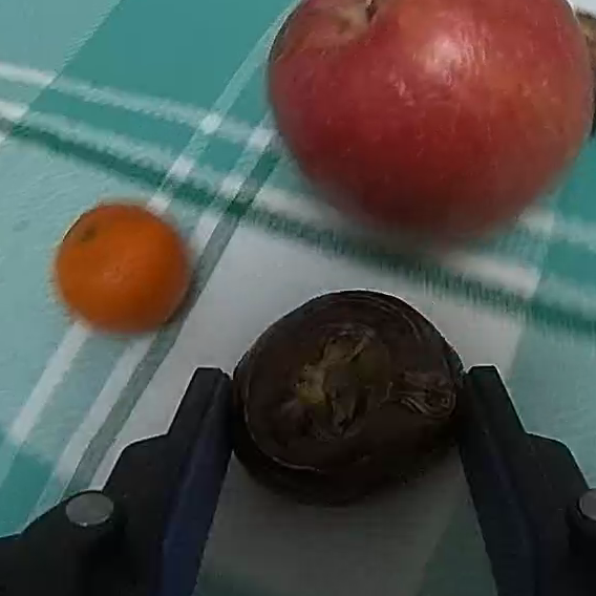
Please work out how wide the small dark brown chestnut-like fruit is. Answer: 4.0 centimetres
